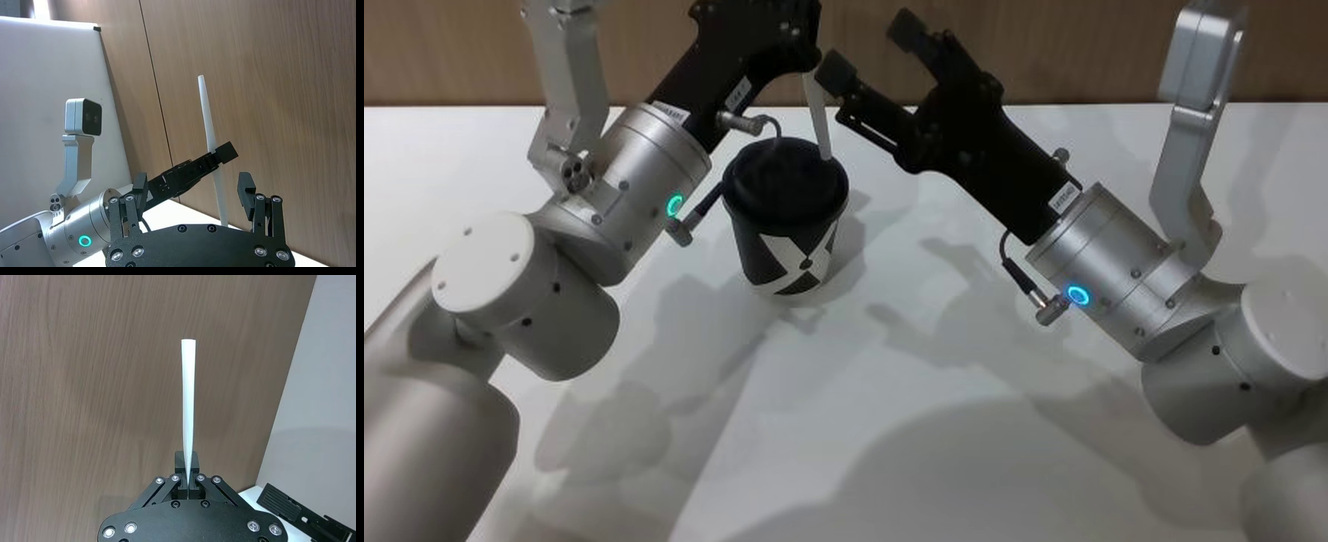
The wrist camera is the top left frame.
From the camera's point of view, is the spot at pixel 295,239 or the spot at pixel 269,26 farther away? the spot at pixel 295,239
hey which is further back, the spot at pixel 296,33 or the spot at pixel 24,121 the spot at pixel 24,121
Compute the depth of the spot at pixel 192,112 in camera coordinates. Approximately 52.8 centimetres.
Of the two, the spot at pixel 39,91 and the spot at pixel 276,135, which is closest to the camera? Going with the spot at pixel 276,135.
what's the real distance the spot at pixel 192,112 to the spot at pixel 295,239 Somewhere around 33.0 centimetres.
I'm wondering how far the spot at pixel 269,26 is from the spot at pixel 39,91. Roughly 75.2 centimetres.
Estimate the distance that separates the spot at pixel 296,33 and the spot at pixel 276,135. It comes to 15.7 centimetres.
